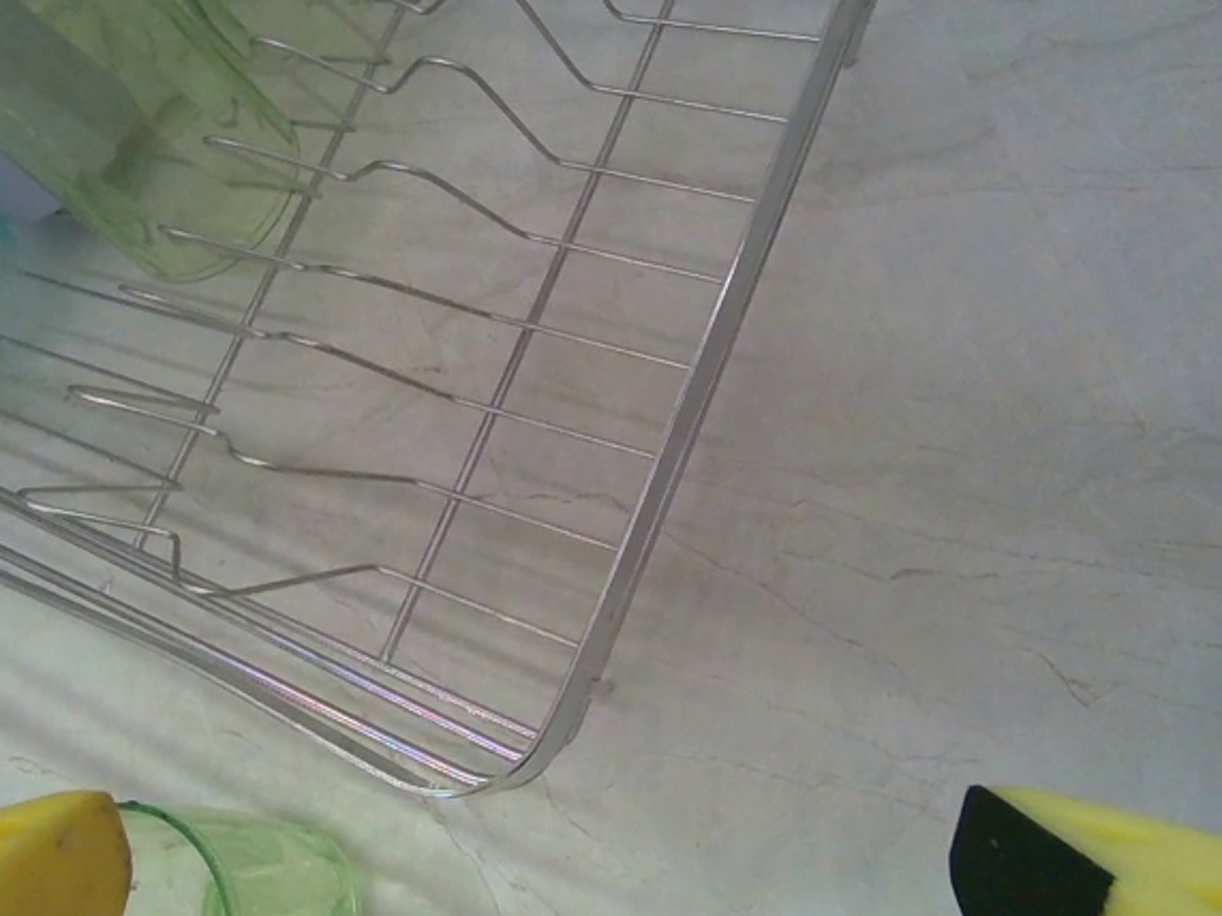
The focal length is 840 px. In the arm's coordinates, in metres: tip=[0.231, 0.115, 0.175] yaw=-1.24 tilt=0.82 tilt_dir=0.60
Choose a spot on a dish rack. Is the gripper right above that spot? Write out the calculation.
Dish rack: at (396, 608)
Going straight down, the gripper lands at: (693, 810)
Offset right in the picture ≈ -0.097 m
Offset up in the picture ≈ 0.066 m
Picture right, in the arm's axes = (cos(yaw), sin(yaw)) = (cos(-1.24), sin(-1.24)) = (0.325, -0.946)
Picture up, in the arm's axes = (-sin(yaw), cos(yaw)) = (0.946, 0.325)
Move = offset right × picture right + offset up × picture up = -0.097 × (0.325, -0.946) + 0.066 × (0.946, 0.325) = (0.031, 0.113) m
Goal = tip + move = (0.231, 0.115) + (0.031, 0.113) = (0.262, 0.228) m
Length of the move = √(0.031² + 0.113²) = 0.117 m
Lined up (within 0.02 m)? 0.117 ≥ 0.02, so no
